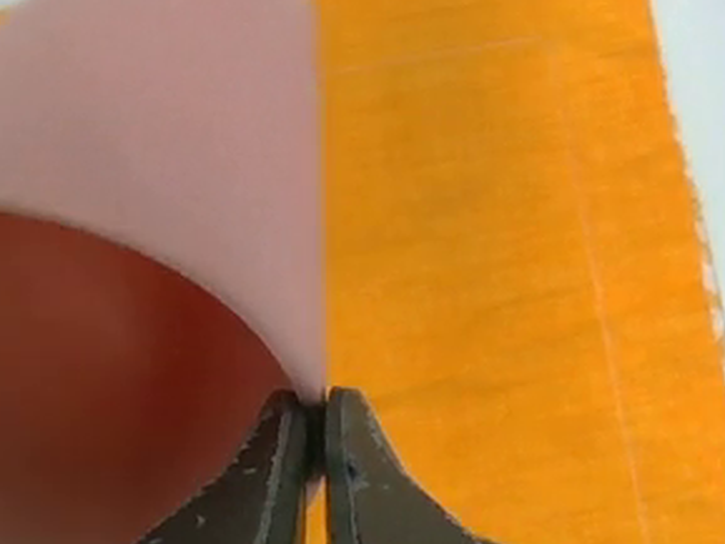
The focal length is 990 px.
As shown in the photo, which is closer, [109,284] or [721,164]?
[109,284]

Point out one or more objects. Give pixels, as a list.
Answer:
- pink tapered plastic cup (104, 141)

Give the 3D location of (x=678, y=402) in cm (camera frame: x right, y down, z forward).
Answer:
(13.0, 5.4, 40.8)

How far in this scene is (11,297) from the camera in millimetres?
192

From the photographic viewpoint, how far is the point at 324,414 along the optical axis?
135 mm

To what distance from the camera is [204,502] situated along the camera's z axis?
9.9 cm

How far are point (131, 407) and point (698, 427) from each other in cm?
28.5

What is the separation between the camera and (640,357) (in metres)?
0.407

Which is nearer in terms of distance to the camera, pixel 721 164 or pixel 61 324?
pixel 61 324

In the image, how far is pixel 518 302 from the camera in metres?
0.403

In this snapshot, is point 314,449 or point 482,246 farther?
point 482,246

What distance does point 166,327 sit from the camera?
0.202 m

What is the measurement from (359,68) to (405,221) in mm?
65

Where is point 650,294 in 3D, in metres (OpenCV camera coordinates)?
(0.119, 0.009, 0.409)

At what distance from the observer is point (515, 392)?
40.1 centimetres

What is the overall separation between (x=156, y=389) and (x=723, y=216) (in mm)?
296

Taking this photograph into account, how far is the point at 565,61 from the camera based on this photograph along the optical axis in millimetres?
411

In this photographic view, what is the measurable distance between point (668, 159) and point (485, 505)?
16.2cm
